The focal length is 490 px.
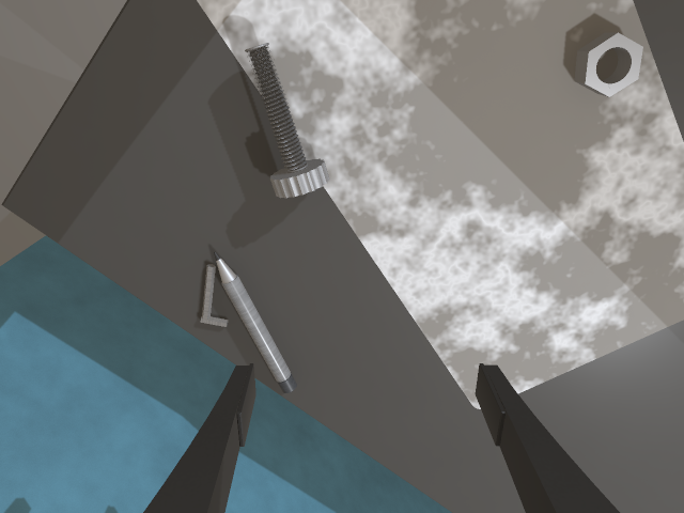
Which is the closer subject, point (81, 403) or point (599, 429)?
point (599, 429)

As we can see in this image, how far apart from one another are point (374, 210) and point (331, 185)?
0.119 ft

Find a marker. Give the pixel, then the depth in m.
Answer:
[255,326], 0.391 m

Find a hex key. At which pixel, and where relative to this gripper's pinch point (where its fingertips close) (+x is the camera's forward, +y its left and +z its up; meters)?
(208, 299), offset (0.232, 0.113, 0.005)

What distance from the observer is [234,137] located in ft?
1.120

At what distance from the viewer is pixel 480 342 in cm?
40.8

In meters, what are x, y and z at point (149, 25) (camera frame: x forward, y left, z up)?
(0.313, 0.123, 0.147)

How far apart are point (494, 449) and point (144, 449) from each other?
0.340 m

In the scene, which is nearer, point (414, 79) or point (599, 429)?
point (414, 79)

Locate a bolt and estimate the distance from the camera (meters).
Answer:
(297, 168), 0.324 meters

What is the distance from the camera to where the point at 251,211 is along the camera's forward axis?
1.195 ft

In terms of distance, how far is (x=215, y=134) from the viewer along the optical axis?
34.1 cm

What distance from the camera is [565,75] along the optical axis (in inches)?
12.58

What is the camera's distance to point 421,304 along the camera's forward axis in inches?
15.52

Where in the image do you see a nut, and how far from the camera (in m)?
(622, 70), 0.309 m

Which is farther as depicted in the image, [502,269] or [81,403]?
[81,403]

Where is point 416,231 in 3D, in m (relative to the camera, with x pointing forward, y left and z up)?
(0.368, -0.056, 0.019)

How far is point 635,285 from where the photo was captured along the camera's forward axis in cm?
38.3

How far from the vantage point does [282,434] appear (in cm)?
64.4

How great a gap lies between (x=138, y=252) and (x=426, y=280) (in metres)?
0.225

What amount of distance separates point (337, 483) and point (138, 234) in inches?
17.56
